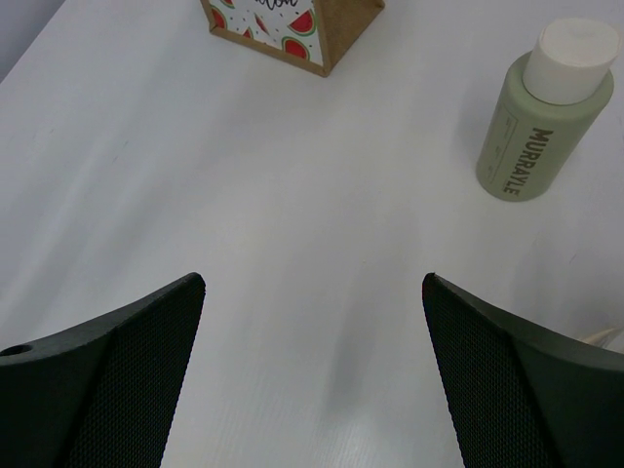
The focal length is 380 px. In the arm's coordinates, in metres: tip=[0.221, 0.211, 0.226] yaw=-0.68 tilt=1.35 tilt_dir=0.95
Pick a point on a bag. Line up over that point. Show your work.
Bag: at (308, 34)
Going straight down, the gripper lands at: (374, 358)
Gap right in the image ≈ -0.047 m
Gap up in the image ≈ 0.358 m
Image right, in the arm's axes = (cos(yaw), sin(yaw)) = (cos(-0.68), sin(-0.68)) = (0.778, -0.629)
Image up, in the arm's axes = (-sin(yaw), cos(yaw)) = (0.629, 0.778)
Move = gap right × image right + gap up × image up = -0.047 × (0.778, -0.629) + 0.358 × (0.629, 0.778) = (0.189, 0.308) m
New position = tip + move = (0.221, 0.211) + (0.189, 0.308) = (0.410, 0.519) m
Distance to move = √(0.189² + 0.308²) = 0.361 m
Lined up before the move (within 0.02 m)? 0.361 ≥ 0.02, so no
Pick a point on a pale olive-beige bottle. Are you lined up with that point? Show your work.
Pale olive-beige bottle: at (533, 134)
Going straight down, the gripper lands at: (374, 358)
Gap right in the image ≈ 0.137 m
Gap up in the image ≈ 0.139 m
Image right, in the arm's axes = (cos(yaw), sin(yaw)) = (cos(-0.68), sin(-0.68)) = (0.778, -0.629)
Image up, in the arm's axes = (-sin(yaw), cos(yaw)) = (0.629, 0.778)
Move = gap right × image right + gap up × image up = 0.137 × (0.778, -0.629) + 0.139 × (0.629, 0.778) = (0.194, 0.022) m
New position = tip + move = (0.221, 0.211) + (0.194, 0.022) = (0.415, 0.233) m
Distance to move = √(0.194² + 0.022²) = 0.195 m
Lined up (within 0.02 m)? 0.195 ≥ 0.02, so no
